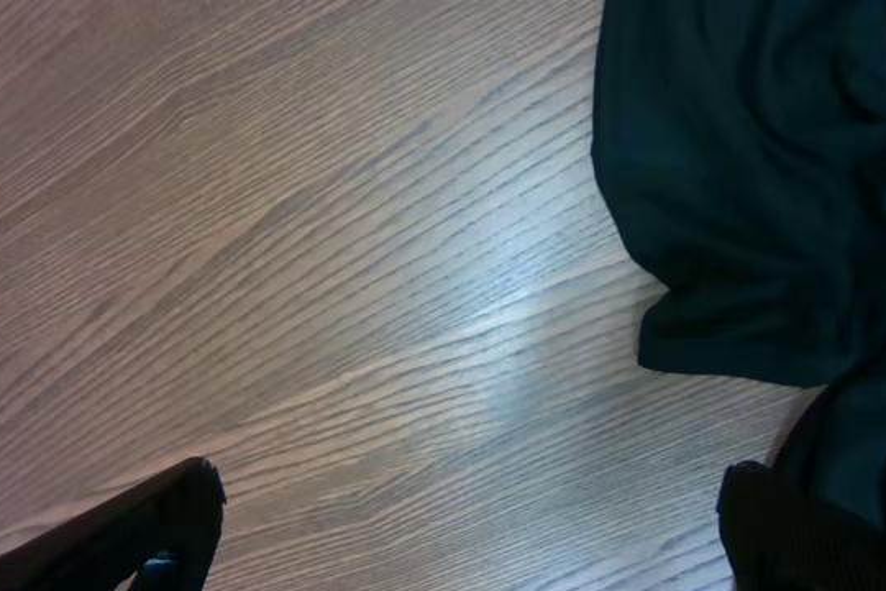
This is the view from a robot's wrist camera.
Project the fingertip-to-black garment at (x=796, y=130) vector onto the approach axis: how long is it? Report lengths in inches. Leave out the unit.
Answer:
8.1
Checking alignment with the black garment at (x=796, y=130): does the arm go left or right?
Answer:
right
Which one, up or down in the camera frame, makes the tool point straight at the black garment at (x=796, y=130)?
Answer:
up
